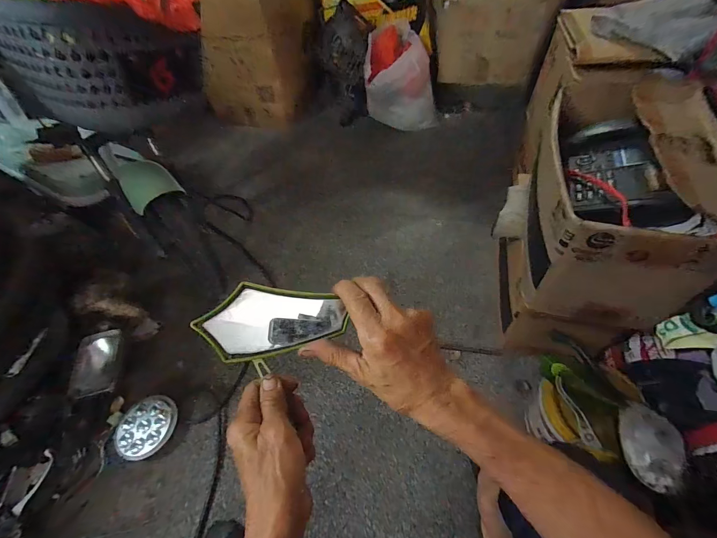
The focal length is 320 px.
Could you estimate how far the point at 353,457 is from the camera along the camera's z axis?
700mm

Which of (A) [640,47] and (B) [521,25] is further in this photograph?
(B) [521,25]

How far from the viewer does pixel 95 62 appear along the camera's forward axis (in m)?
0.513

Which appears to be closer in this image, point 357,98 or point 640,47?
point 640,47

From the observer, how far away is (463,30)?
1226mm

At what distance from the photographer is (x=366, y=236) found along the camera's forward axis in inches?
43.92

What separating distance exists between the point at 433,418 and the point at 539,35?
1424 millimetres

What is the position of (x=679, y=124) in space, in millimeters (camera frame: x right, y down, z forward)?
(531, -239, 537)

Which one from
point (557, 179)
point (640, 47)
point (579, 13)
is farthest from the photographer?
point (579, 13)

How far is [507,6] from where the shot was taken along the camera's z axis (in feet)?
3.698

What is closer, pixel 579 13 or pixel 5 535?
pixel 5 535

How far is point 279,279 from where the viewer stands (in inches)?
39.56

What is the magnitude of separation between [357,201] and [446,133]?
0.577 m

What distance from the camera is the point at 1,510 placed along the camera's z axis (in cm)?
62.0

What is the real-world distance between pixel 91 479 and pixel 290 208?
3.038ft

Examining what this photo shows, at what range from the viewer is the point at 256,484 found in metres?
0.235

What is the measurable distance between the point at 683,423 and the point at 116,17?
3.567ft

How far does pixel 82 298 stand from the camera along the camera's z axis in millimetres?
863

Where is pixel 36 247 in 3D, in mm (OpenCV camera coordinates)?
(-830, -54, 825)

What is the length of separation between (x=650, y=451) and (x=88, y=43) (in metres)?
1.068

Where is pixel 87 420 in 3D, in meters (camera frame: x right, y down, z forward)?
(-0.630, 0.351, 0.739)

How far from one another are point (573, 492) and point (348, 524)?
21.75 inches

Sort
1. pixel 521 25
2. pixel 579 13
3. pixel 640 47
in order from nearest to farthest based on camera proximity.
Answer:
1. pixel 640 47
2. pixel 579 13
3. pixel 521 25
